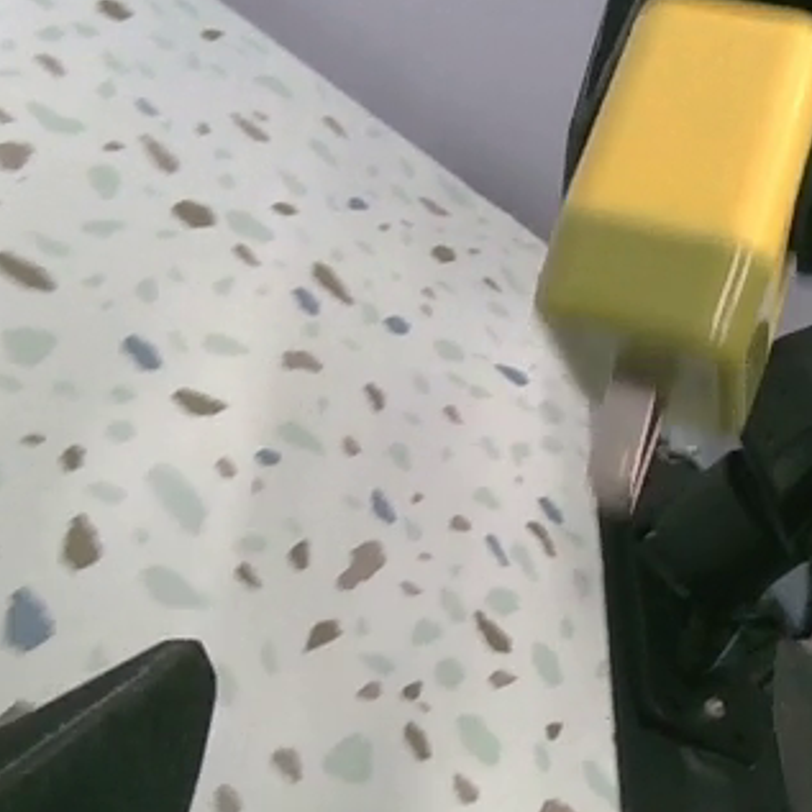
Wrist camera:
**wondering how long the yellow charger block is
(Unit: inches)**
2 inches

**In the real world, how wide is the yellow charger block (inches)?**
1 inch

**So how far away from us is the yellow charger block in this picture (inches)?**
5 inches

